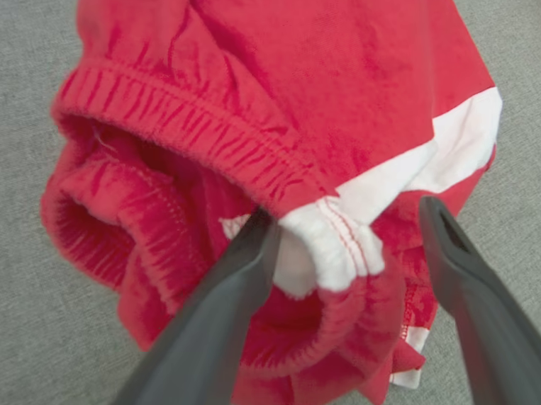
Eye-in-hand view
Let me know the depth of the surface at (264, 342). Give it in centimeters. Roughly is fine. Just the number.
10
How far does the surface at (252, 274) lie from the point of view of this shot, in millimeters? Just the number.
80
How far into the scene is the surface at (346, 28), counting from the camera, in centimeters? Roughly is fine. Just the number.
11
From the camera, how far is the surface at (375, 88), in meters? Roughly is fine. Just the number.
0.11
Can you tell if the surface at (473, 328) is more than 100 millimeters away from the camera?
No
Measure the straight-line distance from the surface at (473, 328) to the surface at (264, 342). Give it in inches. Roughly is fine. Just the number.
2
